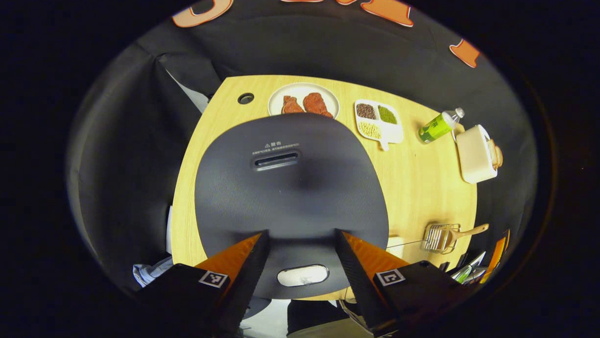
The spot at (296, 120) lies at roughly 19 cm from the camera.
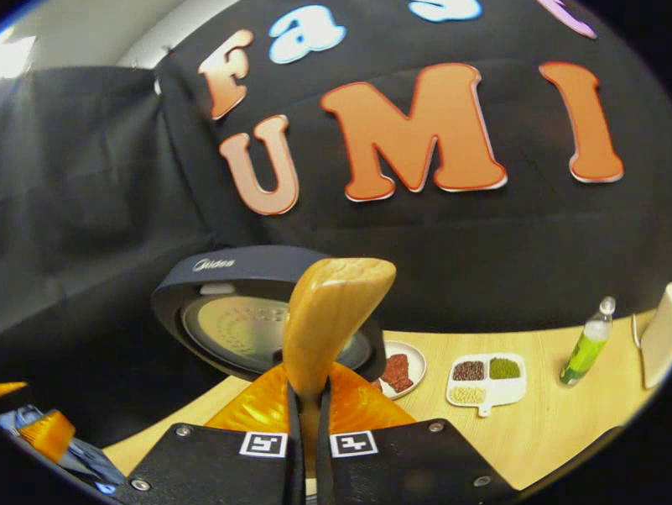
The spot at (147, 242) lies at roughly 84 cm from the camera.
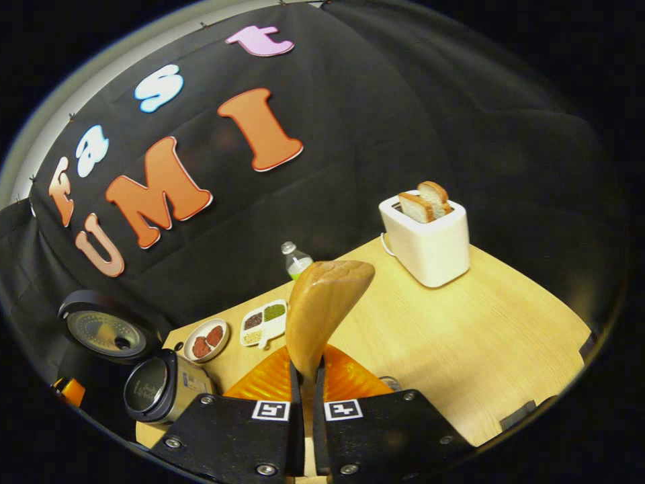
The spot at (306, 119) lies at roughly 55 cm from the camera.
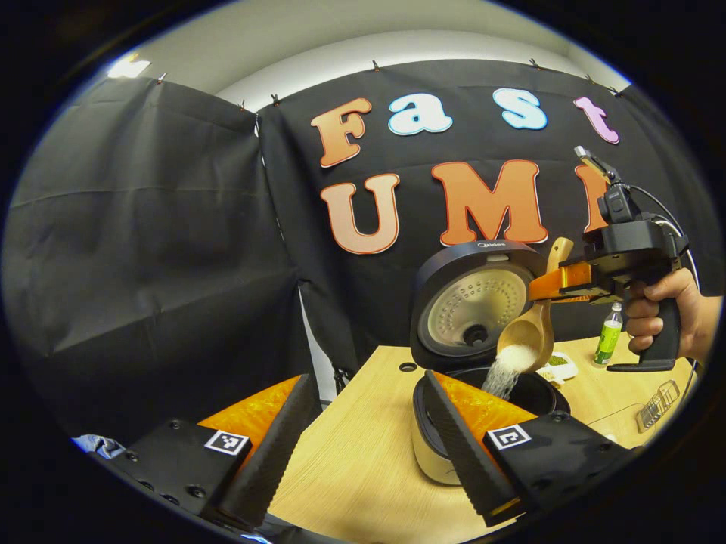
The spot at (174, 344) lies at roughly 48 cm from the camera.
